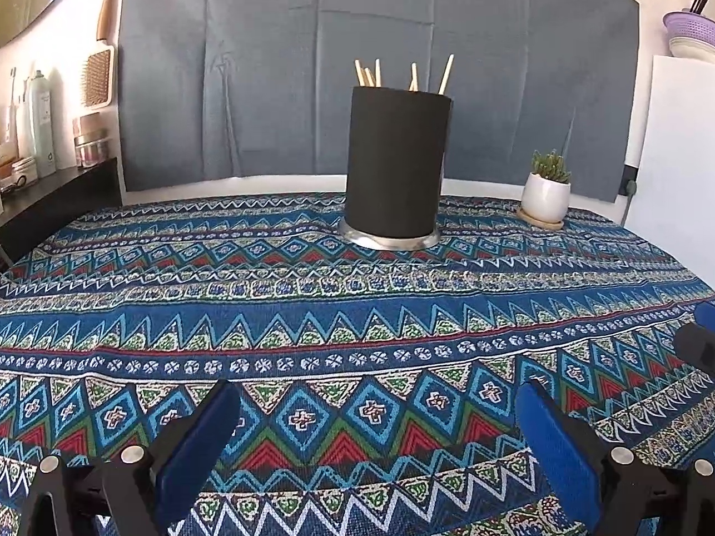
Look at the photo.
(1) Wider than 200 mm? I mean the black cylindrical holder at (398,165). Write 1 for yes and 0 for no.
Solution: 0
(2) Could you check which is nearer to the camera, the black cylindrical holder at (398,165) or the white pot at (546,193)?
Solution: The black cylindrical holder.
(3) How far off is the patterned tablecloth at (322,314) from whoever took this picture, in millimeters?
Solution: Approximately 244 mm.
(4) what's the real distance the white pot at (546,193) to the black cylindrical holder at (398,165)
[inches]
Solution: Approximately 10.9 in.
